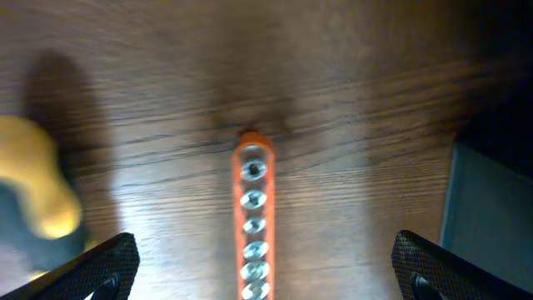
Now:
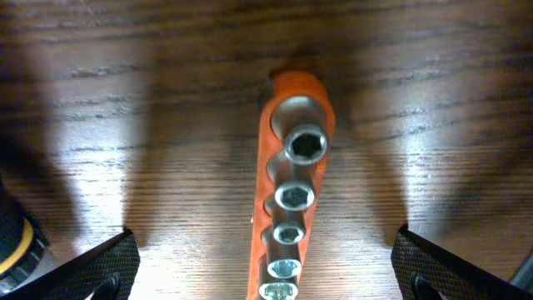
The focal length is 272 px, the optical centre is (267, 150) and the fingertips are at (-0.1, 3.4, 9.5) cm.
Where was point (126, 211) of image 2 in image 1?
[152, 226]
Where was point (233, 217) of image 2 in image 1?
[225, 226]
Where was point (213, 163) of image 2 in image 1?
[210, 188]
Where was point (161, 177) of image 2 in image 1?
[177, 200]
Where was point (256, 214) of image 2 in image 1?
[238, 219]
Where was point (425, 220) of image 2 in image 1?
[355, 220]
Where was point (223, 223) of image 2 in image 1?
[218, 232]
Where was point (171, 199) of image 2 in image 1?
[183, 215]
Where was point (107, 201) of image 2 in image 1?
[140, 220]
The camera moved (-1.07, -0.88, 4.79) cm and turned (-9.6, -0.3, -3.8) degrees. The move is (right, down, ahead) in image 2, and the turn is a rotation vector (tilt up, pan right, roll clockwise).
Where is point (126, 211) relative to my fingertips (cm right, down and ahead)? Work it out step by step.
Same point in image 1: (152, 226)
Lens distortion: small
With the camera's turn undone = (152, 226) rotated by (9.6, 0.3, 3.8) degrees = (154, 171)
Shift in y = 171 − 211 = -40 px
Pixels from centre = 171 − 150 = 21 px
Depth = (focal length × move down − pixels from centre × move ahead) ÷ shift = (272 × (-0.88) − 21 × 4.79) ÷ (-40) = (-239.36 − 100.59) ÷ (-40) = -339.95 ÷ (-40) = 8.5 cm
Right of the camera = (x − centre x) × depth ÷ focal length = (126 − 267) × 8.5 ÷ 272 = -4.4 cm
Down from the camera = (y − centre y) × depth ÷ focal length = (211 − 150) × 8.5 ÷ 272 = 1.9 cm
Offset = (right, down, depth) − fingertips = (-4.4, 1.9, 8.5) − (-0.1, 3.4, 9.5) = (-4.3, -1.5, -1.0) cm
Between the fingers? maybe
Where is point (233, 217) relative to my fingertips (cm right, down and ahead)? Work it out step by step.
Same point in image 1: (225, 226)
Lens distortion: small
With the camera's turn undone = (225, 226) rotated by (9.6, 0.3, 3.8) degrees = (224, 176)
Shift in y = 176 − 217 = -41 px
Pixels from centre = 176 − 150 = 26 px
Depth = (focal length × move down − pixels from centre × move ahead) ÷ shift = (272 × (-0.88) − 26 × 4.79) ÷ (-41) = (-239.36 − 124.54) ÷ (-41) = -363.9 ÷ (-41) = 8.9 cm
Right of the camera = (x − centre x) × depth ÷ focal length = (233 − 267) × 8.9 ÷ 272 = -1.1 cm
Down from the camera = (y − centre y) × depth ÷ focal length = (217 − 150) × 8.9 ÷ 272 = 2.2 cm
Offset = (right, down, depth) − fingertips = (-1.1, 2.2, 8.9) − (-0.1, 3.4, 9.5) = (-1.0, -1.2, -0.6) cm
Between the fingers? maybe
